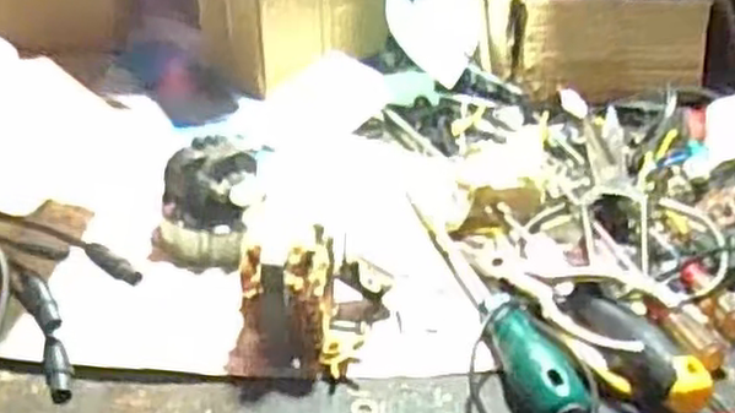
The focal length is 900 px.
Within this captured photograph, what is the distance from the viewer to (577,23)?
713 mm

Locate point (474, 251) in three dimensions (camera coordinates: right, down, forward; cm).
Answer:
(6.6, 2.8, 57.3)

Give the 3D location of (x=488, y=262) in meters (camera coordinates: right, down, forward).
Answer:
(0.073, 0.034, 0.556)

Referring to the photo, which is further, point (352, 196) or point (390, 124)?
point (390, 124)

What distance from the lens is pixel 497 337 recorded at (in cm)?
48.7

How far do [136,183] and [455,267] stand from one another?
0.240m

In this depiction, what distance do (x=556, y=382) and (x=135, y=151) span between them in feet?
1.204

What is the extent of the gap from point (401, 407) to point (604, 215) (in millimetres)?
245

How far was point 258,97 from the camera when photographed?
0.739m

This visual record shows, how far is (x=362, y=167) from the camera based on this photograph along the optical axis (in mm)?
673

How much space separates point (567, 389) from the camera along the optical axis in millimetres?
442

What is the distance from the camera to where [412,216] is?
0.610 m

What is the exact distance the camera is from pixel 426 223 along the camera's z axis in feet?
1.970

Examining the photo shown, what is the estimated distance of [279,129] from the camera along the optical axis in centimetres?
71.1

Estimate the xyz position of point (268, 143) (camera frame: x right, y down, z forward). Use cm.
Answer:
(-7.7, -4.9, 69.5)

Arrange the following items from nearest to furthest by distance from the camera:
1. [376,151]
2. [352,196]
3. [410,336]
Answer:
[410,336]
[352,196]
[376,151]

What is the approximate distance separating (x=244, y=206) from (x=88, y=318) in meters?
0.113

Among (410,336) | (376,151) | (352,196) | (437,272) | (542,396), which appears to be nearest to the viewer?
(542,396)

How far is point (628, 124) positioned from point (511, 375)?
0.909 ft

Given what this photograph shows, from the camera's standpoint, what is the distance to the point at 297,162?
26.17 inches

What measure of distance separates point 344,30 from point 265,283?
0.372m

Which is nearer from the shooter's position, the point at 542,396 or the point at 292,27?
the point at 542,396

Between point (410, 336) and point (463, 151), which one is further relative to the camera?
point (463, 151)
